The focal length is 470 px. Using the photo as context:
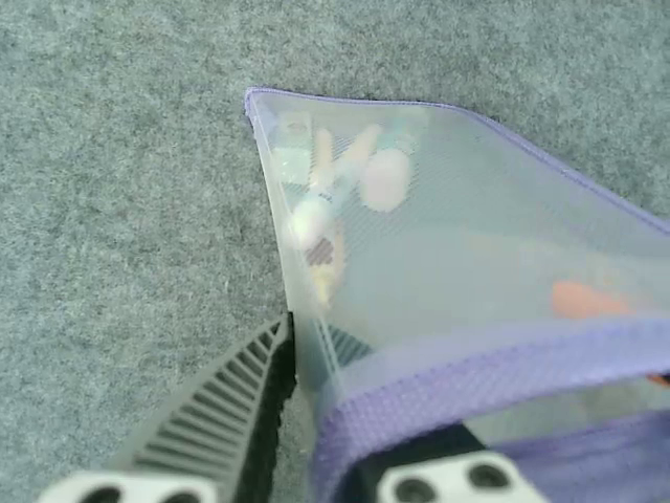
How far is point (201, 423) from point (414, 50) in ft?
0.82

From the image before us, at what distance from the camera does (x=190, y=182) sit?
25.1cm

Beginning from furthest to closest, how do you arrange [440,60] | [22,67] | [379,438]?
[440,60] > [22,67] > [379,438]

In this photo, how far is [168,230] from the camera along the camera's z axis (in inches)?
9.84

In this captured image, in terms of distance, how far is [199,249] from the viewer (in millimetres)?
254

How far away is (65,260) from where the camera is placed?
0.24m

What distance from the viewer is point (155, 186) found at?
0.25 meters

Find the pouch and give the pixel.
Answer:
(449, 274)

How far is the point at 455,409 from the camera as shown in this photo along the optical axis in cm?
8.5

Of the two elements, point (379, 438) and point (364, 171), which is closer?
point (379, 438)

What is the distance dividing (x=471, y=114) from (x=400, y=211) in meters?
0.11

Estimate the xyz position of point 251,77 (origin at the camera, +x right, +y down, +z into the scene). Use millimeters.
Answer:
(-44, -94, 255)

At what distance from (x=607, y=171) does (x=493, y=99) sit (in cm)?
9.4

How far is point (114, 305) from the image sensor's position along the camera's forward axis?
24.7 centimetres

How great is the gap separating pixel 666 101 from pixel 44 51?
375 mm

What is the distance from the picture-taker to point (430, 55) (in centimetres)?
27.7

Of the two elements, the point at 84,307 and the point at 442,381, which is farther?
the point at 84,307

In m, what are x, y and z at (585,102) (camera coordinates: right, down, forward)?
(0.160, -0.095, 0.302)
